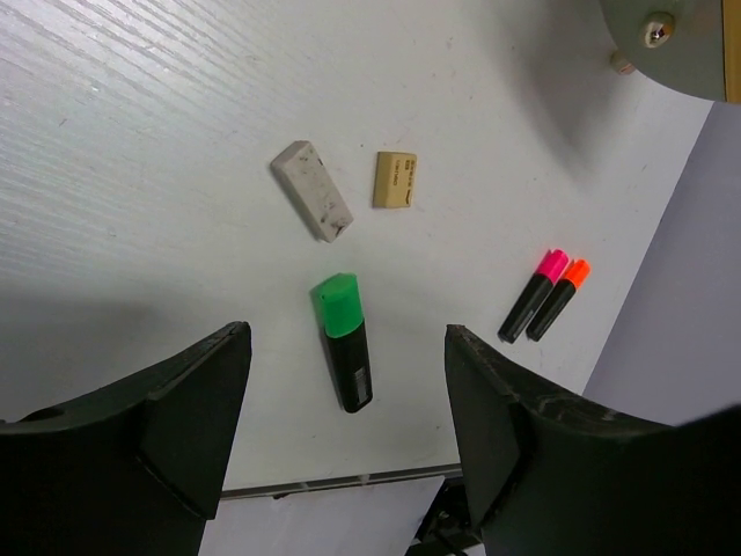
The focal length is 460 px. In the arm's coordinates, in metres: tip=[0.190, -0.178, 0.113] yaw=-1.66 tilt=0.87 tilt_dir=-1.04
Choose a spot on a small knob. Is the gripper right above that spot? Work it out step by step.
Small knob: pixel (657, 29)
Where the gripper would land: (203, 254)
Offset right in the image ≈ 0.322 m
Offset up in the image ≈ 0.109 m
Image right, in the arm's axes = (cos(yaw), sin(yaw)) = (cos(-1.66), sin(-1.66)) = (-0.089, -0.996)
Image up, in the arm's axes = (-sin(yaw), cos(yaw)) = (0.996, -0.089)
Move = offset right × image right + offset up × image up = 0.322 × (-0.089, -0.996) + 0.109 × (0.996, -0.089) = (0.080, -0.330) m
Goal = tip + move = (0.190, -0.178) + (0.080, -0.330) = (0.270, -0.508) m
Length of the move = √(0.080² + (-0.330)²) = 0.340 m
Lined up (within 0.02 m)? 0.340 ≥ 0.02, so no
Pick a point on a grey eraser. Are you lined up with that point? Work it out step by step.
Grey eraser: pixel (310, 206)
Where the gripper would land: (203, 254)
Offset right in the image ≈ 0.054 m
Offset up in the image ≈ 0.015 m
Image right, in the arm's axes = (cos(yaw), sin(yaw)) = (cos(-1.66), sin(-1.66)) = (-0.089, -0.996)
Image up, in the arm's axes = (-sin(yaw), cos(yaw)) = (0.996, -0.089)
Move = offset right × image right + offset up × image up = 0.054 × (-0.089, -0.996) + 0.015 × (0.996, -0.089) = (0.010, -0.055) m
Goal = tip + move = (0.190, -0.178) + (0.010, -0.055) = (0.200, -0.233) m
Length of the move = √(0.010² + (-0.055)²) = 0.056 m
Lined up (within 0.02 m)? 0.056 ≥ 0.02, so no
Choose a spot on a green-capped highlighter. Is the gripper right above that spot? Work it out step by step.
Green-capped highlighter: pixel (344, 339)
Where the gripper would land: (203, 254)
Offset right in the image ≈ 0.073 m
Offset up in the image ≈ -0.071 m
Image right, in the arm's axes = (cos(yaw), sin(yaw)) = (cos(-1.66), sin(-1.66)) = (-0.089, -0.996)
Image up, in the arm's axes = (-sin(yaw), cos(yaw)) = (0.996, -0.089)
Move = offset right × image right + offset up × image up = 0.073 × (-0.089, -0.996) + (-0.071) × (0.996, -0.089) = (-0.077, -0.066) m
Goal = tip + move = (0.190, -0.178) + (-0.077, -0.066) = (0.113, -0.244) m
Length of the move = √((-0.077)² + (-0.066)²) = 0.101 m
Lined up (within 0.02 m)? 0.101 ≥ 0.02, so no
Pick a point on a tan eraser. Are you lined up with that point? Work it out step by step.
Tan eraser: pixel (396, 181)
Where the gripper would land: (203, 254)
Offset right in the image ≈ 0.116 m
Offset up in the image ≈ 0.020 m
Image right, in the arm's axes = (cos(yaw), sin(yaw)) = (cos(-1.66), sin(-1.66)) = (-0.089, -0.996)
Image up, in the arm's axes = (-sin(yaw), cos(yaw)) = (0.996, -0.089)
Move = offset right × image right + offset up × image up = 0.116 × (-0.089, -0.996) + 0.020 × (0.996, -0.089) = (0.010, -0.117) m
Goal = tip + move = (0.190, -0.178) + (0.010, -0.117) = (0.200, -0.295) m
Length of the move = √(0.010² + (-0.117)²) = 0.117 m
Lined up (within 0.02 m)? 0.117 ≥ 0.02, so no
